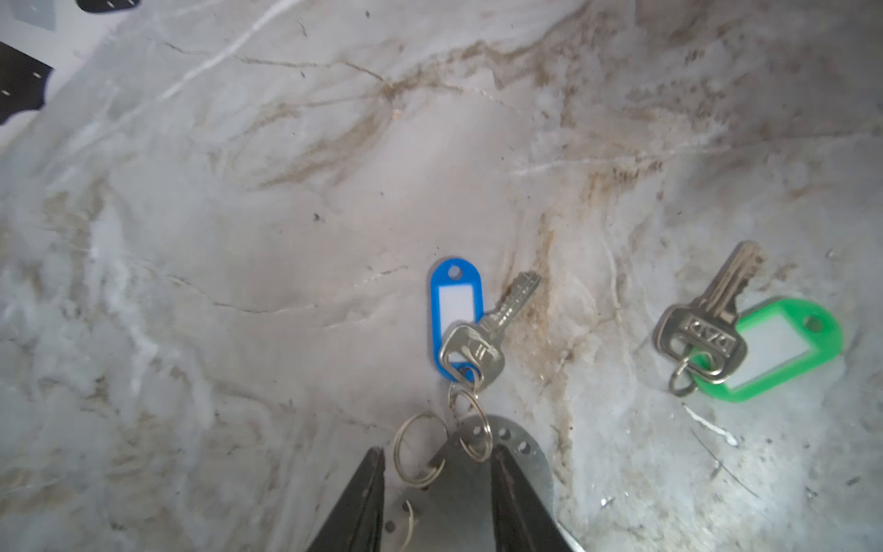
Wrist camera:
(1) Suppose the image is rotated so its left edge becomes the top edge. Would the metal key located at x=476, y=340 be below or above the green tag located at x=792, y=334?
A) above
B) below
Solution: A) above
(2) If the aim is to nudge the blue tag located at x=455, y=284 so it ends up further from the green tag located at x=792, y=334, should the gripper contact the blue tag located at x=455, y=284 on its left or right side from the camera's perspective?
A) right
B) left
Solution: A) right
